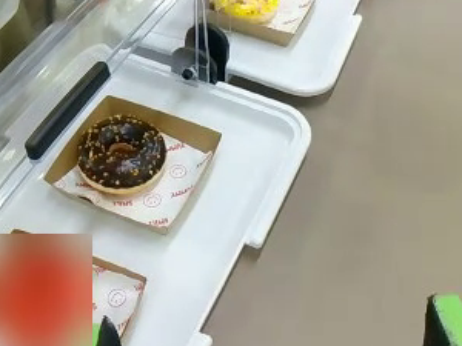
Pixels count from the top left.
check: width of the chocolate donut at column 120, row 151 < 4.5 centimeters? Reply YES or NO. NO
